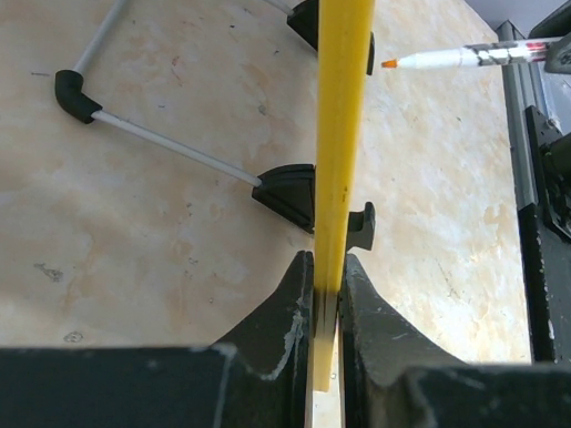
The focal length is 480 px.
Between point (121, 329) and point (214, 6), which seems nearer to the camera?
point (121, 329)

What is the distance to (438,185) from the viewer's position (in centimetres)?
37.3

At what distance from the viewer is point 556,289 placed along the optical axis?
16.04 inches

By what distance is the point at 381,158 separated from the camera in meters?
0.34

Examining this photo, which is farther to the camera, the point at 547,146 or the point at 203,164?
the point at 547,146

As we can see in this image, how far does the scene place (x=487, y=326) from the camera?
0.33m

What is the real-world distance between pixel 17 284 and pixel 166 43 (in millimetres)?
153

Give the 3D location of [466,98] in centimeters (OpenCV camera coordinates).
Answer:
(19.0, -12.2, 48.4)

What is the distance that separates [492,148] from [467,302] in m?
0.21

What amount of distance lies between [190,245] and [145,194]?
30 millimetres

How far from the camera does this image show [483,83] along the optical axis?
537 millimetres

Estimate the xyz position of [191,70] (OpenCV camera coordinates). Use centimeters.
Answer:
(-5.2, -8.0, 27.0)

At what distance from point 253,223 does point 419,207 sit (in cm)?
15.0

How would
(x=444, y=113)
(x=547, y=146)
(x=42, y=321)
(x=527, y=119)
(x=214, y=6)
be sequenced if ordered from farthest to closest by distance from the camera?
(x=527, y=119), (x=547, y=146), (x=444, y=113), (x=214, y=6), (x=42, y=321)

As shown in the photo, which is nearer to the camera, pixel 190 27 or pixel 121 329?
pixel 121 329

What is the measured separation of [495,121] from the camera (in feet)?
1.66

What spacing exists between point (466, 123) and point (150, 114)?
1.083ft

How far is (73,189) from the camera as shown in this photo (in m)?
0.20

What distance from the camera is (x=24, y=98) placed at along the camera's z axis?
0.678ft

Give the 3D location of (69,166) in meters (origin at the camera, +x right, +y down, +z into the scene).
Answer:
(-0.089, -0.020, 0.205)

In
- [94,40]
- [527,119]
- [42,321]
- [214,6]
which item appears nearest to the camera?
[42,321]

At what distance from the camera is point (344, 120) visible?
7.1 centimetres

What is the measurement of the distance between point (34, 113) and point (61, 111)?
0.035 feet
